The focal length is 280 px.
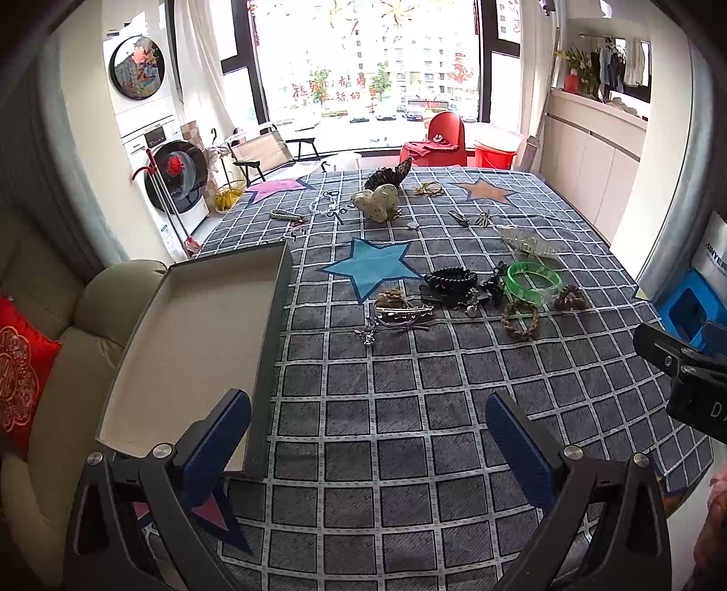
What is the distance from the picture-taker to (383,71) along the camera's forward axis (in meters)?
1.509

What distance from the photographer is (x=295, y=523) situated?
0.537 ft

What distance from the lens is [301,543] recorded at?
152 mm

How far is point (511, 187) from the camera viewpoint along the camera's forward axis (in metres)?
0.531

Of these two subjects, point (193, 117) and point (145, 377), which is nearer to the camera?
point (145, 377)

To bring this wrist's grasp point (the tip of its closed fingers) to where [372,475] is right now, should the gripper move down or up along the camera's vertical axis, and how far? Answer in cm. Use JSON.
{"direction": "down", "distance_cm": 9.1}

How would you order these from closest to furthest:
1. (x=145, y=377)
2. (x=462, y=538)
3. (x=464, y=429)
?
1. (x=462, y=538)
2. (x=464, y=429)
3. (x=145, y=377)

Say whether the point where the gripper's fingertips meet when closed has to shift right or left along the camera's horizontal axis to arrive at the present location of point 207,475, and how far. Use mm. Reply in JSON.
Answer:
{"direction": "left", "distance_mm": 49}

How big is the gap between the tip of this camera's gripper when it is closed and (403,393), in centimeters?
11.8

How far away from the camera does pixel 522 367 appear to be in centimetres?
24.0

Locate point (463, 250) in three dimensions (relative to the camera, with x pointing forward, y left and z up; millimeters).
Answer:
(371, -136, 85)

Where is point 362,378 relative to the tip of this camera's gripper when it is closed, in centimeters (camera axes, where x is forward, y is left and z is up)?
(12.0, 0.3, -2.6)

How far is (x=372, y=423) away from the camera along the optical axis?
0.722 ft

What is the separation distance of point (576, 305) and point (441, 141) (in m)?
1.798

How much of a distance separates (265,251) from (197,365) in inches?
6.96

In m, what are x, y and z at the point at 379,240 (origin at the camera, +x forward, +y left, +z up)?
(0.398, -0.019, 0.103)

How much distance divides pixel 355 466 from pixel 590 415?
22.4 centimetres

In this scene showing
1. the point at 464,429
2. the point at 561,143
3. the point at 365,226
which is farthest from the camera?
the point at 561,143

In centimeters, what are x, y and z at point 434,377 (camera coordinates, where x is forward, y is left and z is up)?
(24.5, -6.2, -6.0)

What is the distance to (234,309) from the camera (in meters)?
0.321

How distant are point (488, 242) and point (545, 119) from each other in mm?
2105

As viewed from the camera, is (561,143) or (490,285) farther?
(561,143)

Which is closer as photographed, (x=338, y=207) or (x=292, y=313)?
(x=292, y=313)

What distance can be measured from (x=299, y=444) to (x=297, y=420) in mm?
23

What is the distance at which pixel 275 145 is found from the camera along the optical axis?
1561mm

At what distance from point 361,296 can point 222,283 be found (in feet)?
0.660

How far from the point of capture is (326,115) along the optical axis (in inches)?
69.90
